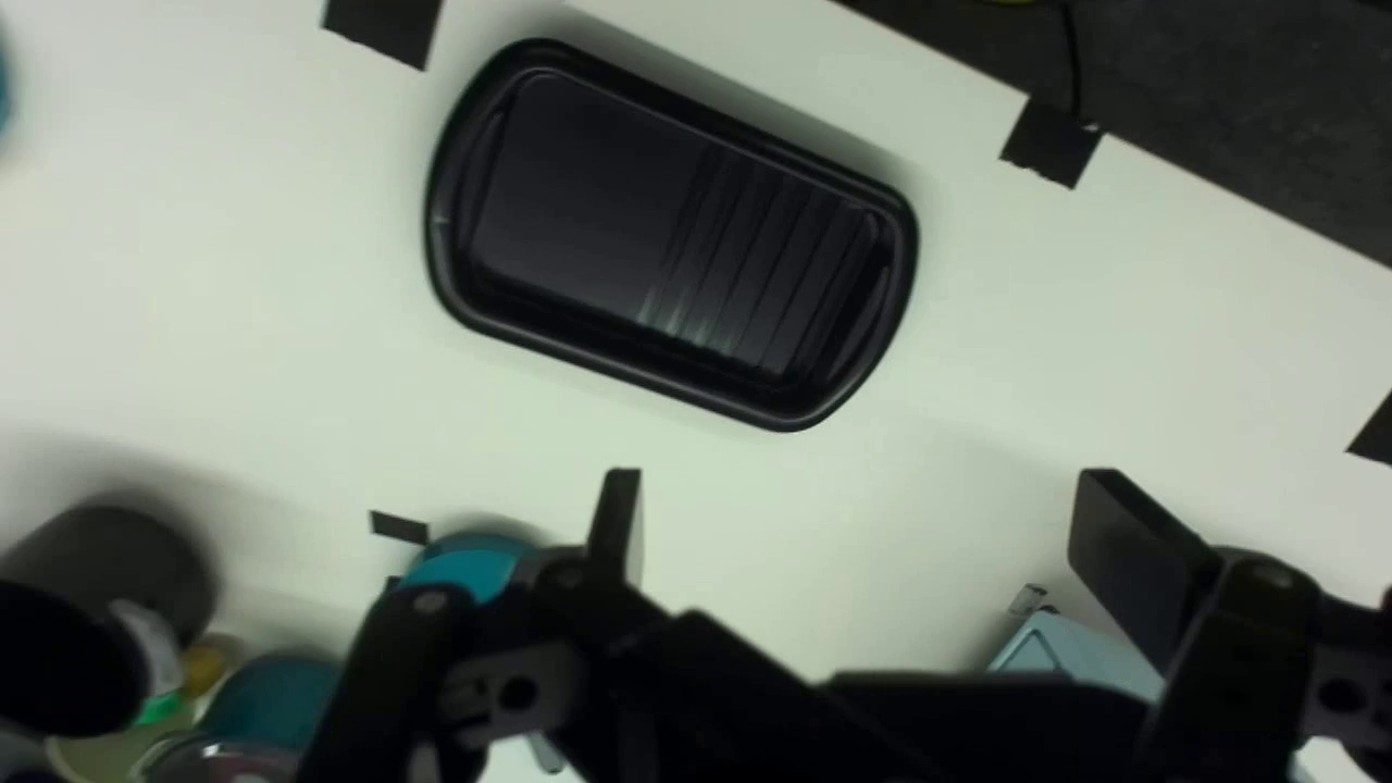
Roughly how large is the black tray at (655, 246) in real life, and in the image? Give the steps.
Physical span ≈ 26.3 cm
Edges: (438, 151), (886, 348)
Apparent span = √((886 - 438)² + (348 - 151)²) = 489 px
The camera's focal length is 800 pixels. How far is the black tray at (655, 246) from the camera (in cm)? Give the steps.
Distance = focal length × physical span / apparent span = 800 × 26.3 / 489 = 43.0 cm
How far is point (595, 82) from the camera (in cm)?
39.7
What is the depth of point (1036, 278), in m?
0.47
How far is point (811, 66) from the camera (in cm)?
41.1
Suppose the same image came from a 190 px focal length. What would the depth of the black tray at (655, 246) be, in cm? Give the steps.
Distance = focal length × physical span / apparent span = 190 × 26.3 / 489 = 10.2 cm
